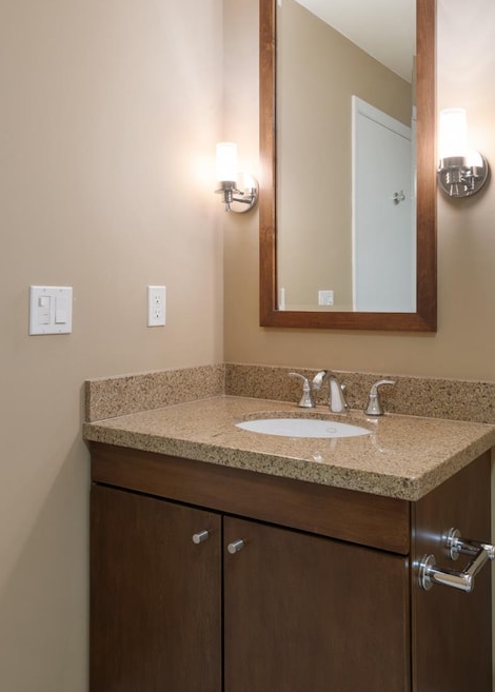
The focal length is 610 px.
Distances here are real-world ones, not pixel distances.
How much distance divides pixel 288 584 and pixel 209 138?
138 cm

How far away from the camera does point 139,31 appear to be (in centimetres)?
171

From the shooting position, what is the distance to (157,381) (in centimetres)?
177

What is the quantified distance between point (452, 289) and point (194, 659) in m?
1.10

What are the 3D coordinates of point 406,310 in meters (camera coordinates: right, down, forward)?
(0.44, -0.10, 1.66)

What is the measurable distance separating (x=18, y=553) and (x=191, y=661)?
0.47m

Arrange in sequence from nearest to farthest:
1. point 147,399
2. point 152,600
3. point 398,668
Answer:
1. point 398,668
2. point 152,600
3. point 147,399

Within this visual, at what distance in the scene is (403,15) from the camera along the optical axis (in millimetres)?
1647

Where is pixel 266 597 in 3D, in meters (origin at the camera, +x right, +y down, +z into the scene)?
(0.04, 0.52, 1.26)

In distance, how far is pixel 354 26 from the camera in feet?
5.76

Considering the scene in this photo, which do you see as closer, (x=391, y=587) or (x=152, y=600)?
(x=391, y=587)

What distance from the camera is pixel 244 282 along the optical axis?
1.99 meters

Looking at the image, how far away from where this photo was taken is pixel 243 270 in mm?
1991

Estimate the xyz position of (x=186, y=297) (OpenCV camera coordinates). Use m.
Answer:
(-0.19, -0.15, 1.90)

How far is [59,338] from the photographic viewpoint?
1.52m

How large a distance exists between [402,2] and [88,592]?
180 cm

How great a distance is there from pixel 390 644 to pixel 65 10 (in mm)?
1595

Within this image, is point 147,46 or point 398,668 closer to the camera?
point 398,668

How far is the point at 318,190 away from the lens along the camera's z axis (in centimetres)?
185

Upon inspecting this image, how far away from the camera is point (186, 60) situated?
1.87 metres

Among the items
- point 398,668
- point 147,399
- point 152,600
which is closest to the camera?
point 398,668

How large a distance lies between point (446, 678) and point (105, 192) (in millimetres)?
1393

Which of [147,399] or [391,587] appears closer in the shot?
[391,587]
